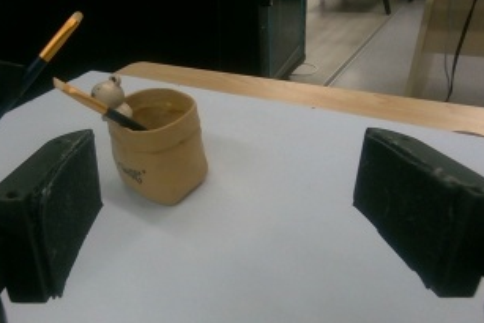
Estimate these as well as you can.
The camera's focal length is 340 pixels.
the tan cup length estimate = 105 mm
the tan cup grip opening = 73 mm
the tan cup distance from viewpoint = 263 mm
